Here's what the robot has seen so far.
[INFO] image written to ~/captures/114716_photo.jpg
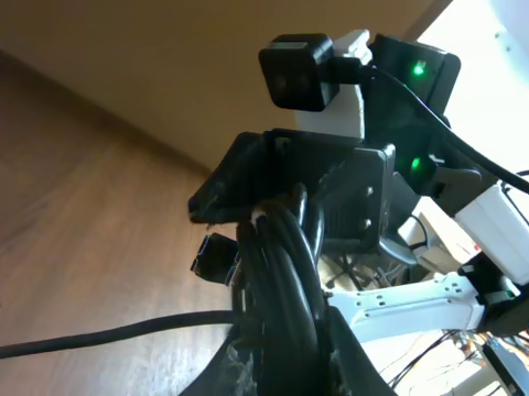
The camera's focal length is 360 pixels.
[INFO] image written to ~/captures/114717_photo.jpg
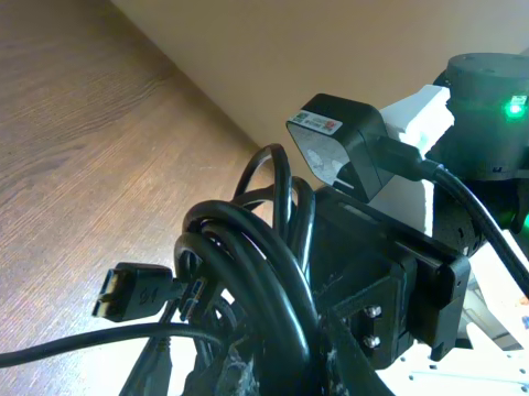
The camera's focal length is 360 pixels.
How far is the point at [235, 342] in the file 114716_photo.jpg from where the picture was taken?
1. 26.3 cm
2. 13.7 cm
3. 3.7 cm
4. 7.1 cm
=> 4. 7.1 cm
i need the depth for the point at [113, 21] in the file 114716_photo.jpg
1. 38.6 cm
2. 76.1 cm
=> 2. 76.1 cm
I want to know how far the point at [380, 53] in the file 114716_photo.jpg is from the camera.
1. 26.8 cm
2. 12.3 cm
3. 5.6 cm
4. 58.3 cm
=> 1. 26.8 cm
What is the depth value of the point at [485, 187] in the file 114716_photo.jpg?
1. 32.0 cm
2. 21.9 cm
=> 1. 32.0 cm
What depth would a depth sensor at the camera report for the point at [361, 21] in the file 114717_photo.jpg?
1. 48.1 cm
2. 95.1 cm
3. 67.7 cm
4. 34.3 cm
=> 3. 67.7 cm
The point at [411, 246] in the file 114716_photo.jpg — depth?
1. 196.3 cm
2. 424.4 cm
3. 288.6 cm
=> 3. 288.6 cm
